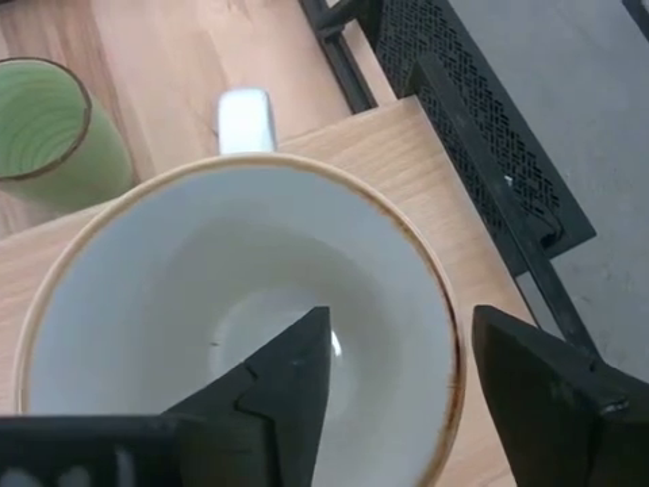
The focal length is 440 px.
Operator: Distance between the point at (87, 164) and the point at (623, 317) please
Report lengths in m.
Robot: 1.410 metres
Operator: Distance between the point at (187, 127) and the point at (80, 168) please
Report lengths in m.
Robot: 0.121 metres
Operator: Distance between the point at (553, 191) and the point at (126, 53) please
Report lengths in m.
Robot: 0.618 metres
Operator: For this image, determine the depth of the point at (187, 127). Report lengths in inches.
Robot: 15.7 inches
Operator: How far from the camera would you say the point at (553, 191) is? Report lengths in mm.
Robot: 681 millimetres
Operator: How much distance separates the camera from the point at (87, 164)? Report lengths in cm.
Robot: 30.0 centimetres
